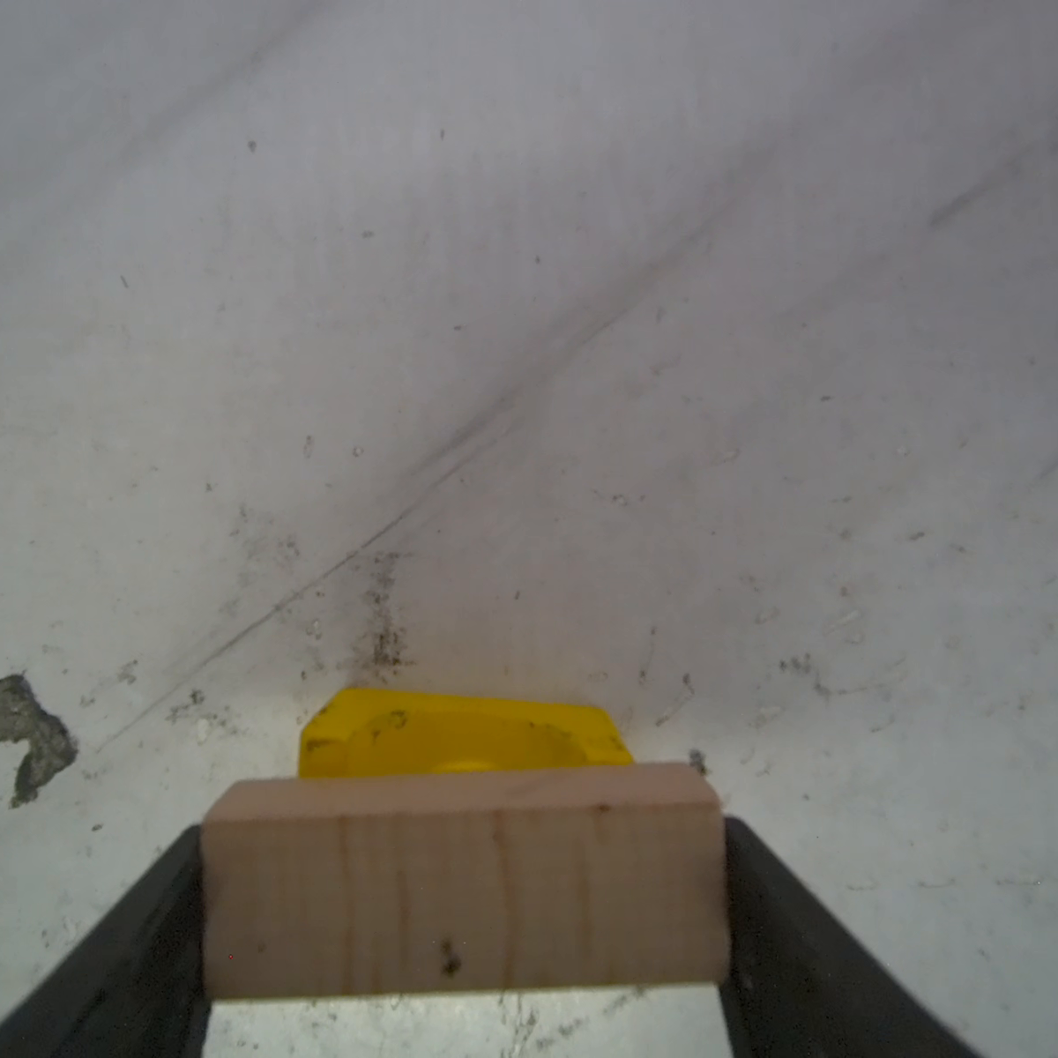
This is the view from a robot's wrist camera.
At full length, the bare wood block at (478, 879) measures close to 6.9 cm.
